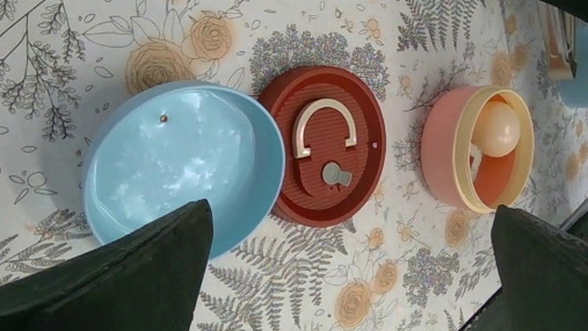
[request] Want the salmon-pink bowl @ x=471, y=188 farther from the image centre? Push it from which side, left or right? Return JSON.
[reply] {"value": "left"}
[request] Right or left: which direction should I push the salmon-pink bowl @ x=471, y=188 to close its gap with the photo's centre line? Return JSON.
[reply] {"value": "left"}
